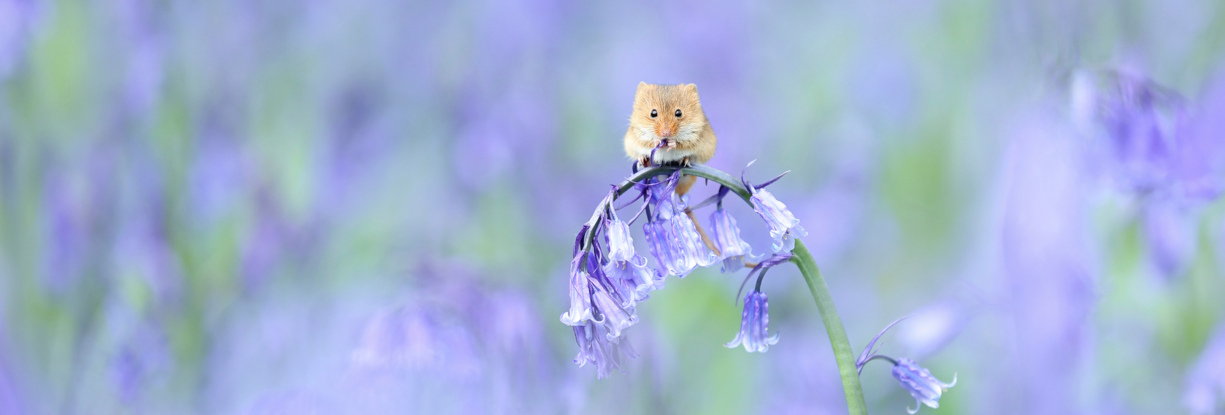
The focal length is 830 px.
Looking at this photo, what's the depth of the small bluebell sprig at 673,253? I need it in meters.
Somewhere near 0.194 meters.
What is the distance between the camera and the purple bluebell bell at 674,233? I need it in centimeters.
19.3 centimeters, roughly.
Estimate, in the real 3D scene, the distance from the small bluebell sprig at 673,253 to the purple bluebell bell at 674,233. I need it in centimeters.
I'd say 0.5 centimeters.
